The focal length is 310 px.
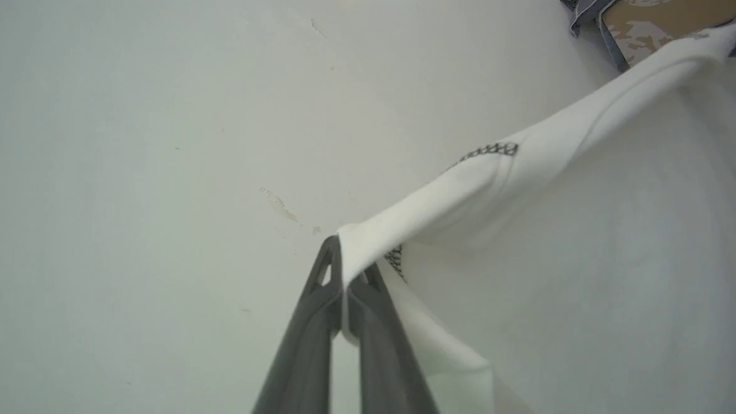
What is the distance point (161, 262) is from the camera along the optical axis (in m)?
0.383

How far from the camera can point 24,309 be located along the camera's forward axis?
1.083ft

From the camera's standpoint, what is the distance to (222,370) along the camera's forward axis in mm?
387

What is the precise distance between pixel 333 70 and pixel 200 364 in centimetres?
46.6

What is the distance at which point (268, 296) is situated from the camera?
41.8 cm

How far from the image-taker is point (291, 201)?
44.3 cm

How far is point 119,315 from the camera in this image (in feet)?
1.189

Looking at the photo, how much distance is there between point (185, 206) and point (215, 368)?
21.1 cm

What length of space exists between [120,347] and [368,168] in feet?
1.304

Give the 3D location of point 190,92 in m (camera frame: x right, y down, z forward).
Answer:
(-0.252, -0.162, 0.424)

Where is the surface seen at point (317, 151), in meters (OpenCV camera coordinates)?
(-0.077, -0.084, 0.470)

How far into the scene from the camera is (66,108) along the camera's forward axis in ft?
1.234

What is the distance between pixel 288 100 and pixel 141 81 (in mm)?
203

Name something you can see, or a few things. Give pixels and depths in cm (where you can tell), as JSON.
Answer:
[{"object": "pale wall", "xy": [143, 170], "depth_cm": 39.1}, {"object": "garment", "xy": [582, 264]}]

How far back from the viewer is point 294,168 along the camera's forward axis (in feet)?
1.487
